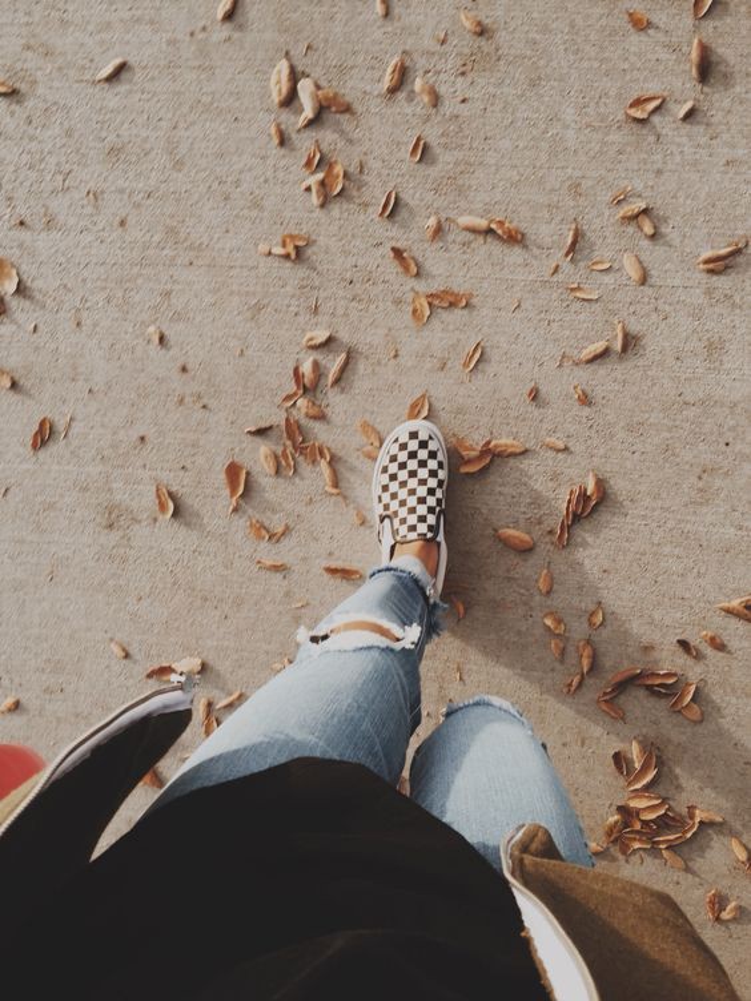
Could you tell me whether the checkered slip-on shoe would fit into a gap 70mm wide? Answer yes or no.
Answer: no
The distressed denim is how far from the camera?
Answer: 1050mm
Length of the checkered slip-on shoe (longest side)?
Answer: 232mm
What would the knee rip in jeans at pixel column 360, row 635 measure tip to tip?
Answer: 146mm
